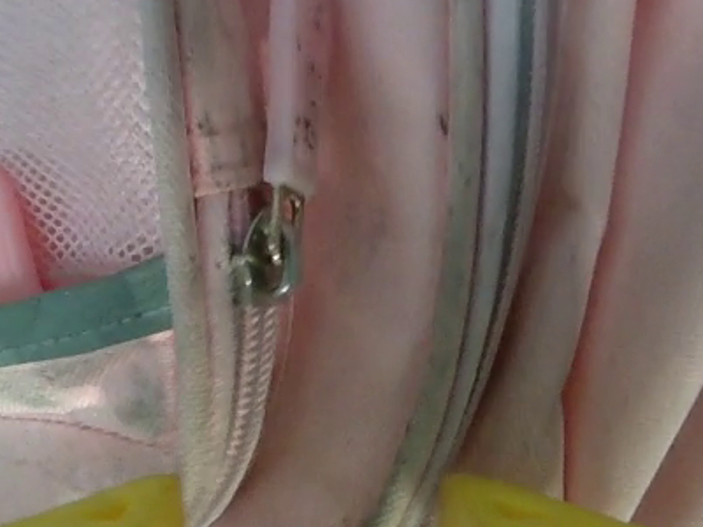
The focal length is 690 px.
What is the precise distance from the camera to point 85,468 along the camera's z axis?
0.384ft

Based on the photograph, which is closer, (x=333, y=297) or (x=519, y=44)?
(x=519, y=44)

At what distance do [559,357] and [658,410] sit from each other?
0.051 feet

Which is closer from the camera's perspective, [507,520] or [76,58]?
[507,520]

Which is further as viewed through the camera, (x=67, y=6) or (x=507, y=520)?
(x=67, y=6)

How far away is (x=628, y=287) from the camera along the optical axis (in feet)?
0.32

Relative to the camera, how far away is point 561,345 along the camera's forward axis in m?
0.10

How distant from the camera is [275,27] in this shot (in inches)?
3.53

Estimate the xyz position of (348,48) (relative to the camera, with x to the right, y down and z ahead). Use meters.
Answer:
(0.000, -0.029, 0.093)

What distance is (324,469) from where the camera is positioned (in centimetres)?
10.5

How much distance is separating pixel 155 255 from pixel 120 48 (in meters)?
0.03

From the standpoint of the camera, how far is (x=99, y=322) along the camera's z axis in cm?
10.7

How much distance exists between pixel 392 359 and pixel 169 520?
0.121ft

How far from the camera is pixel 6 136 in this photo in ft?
0.36

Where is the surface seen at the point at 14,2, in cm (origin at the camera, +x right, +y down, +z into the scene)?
(-5.3, -4.1, 10.4)

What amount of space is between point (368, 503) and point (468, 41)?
0.214 ft

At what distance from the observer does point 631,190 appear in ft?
0.31

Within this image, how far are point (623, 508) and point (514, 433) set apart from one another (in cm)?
1.9

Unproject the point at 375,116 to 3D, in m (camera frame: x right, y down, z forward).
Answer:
(0.003, -0.020, 0.094)

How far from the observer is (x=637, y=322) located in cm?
9.7
